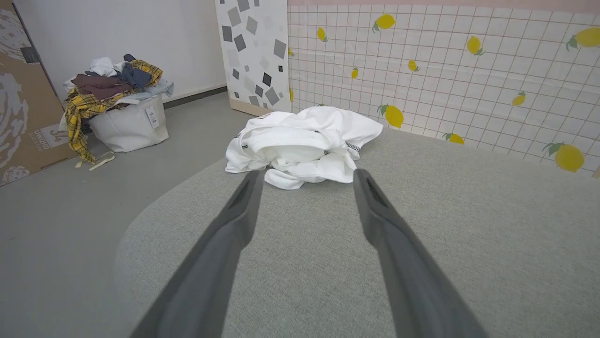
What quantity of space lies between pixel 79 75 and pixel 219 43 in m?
1.013

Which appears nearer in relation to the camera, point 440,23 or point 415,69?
point 440,23

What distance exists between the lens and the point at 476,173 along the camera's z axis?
1.178ft

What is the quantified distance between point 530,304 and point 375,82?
0.903 metres

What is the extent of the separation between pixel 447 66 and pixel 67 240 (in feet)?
4.569

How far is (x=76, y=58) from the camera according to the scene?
116.7cm

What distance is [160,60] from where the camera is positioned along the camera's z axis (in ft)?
4.918

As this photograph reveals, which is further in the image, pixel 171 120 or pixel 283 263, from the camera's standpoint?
pixel 171 120

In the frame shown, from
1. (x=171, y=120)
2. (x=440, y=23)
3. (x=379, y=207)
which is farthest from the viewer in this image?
(x=171, y=120)

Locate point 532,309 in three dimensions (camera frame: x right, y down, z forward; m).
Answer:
(0.208, 0.132, 0.189)

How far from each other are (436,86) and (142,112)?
1.284 m

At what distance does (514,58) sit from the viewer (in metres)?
0.674

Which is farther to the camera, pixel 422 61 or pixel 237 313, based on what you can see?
pixel 422 61

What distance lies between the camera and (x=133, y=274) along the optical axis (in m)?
0.244

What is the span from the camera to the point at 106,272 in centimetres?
62.5

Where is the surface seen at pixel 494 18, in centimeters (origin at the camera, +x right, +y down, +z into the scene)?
(59.1, -42.8, 66.3)

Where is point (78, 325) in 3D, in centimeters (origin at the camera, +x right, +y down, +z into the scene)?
(-51.8, 38.9, 51.3)

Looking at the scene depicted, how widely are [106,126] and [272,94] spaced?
82.5cm

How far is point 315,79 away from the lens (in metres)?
1.123

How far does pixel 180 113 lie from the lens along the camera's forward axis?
1579mm

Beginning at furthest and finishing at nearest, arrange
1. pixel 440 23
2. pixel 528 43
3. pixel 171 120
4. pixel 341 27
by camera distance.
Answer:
pixel 171 120 → pixel 341 27 → pixel 440 23 → pixel 528 43

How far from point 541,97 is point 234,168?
3.039ft

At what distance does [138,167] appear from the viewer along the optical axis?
1.046 m
